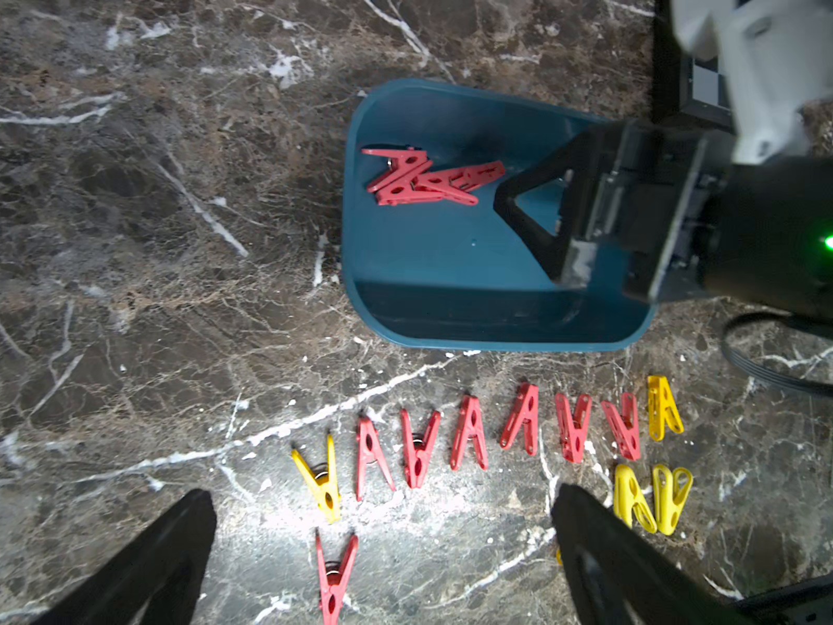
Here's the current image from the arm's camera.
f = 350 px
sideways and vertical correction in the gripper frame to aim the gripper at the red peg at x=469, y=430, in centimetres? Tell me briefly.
Go 7.2 centimetres right and 12.4 centimetres down.

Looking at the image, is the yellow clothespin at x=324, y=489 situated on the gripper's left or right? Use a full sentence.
Aligning the TCP with the yellow clothespin at x=324, y=489 requires a shift to the left.

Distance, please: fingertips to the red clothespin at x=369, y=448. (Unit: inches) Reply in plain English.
Straight-line range from the fingertips to the red clothespin at x=369, y=448: 6.9 inches.

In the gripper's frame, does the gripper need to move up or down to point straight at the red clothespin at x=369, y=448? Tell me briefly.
You'd move down.

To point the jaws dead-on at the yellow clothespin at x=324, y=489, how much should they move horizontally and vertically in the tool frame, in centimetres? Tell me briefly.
Go 4.0 centimetres left and 13.6 centimetres down.

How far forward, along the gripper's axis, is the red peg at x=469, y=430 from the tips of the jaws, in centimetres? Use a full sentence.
The red peg at x=469, y=430 lies ahead of the gripper tips, along the gripper axis, by 14.5 centimetres.

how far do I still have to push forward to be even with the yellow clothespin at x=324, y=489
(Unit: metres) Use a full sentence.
Measured along the approach axis, the fingertips are short of the yellow clothespin at x=324, y=489 by 0.105 metres.

